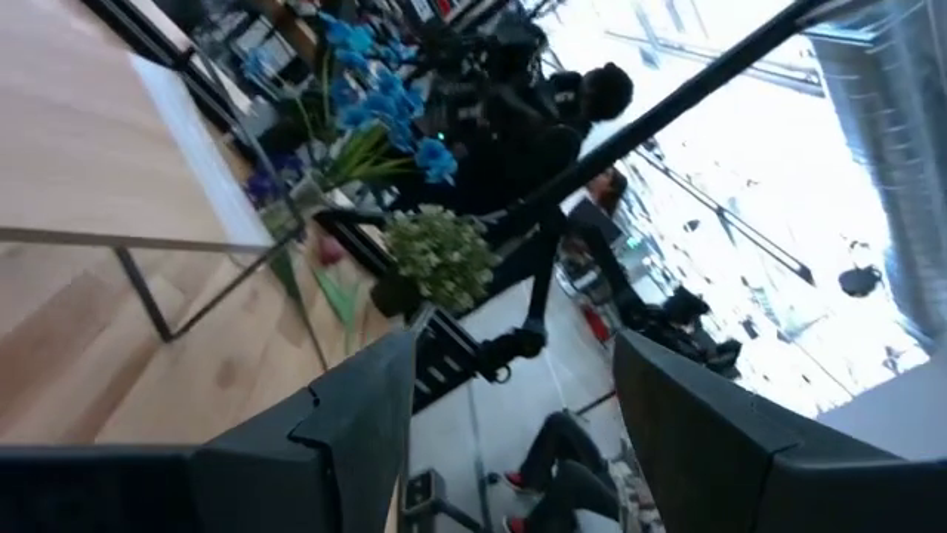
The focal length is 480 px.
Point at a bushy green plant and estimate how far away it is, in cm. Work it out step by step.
Location: (438, 249)
Edge pixels: (385, 238), (492, 275)
Size in pixels = √((492 − 385)² + (275 − 238)²) = 113 px
Actual size ≈ 18.3 cm
Distance from the camera = focal length × actual size ÷ size in pixels = 480 × 18.3 ÷ 113 = 77.7 cm
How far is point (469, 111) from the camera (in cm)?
60.9
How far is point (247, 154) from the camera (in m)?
0.759
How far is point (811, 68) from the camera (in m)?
3.005
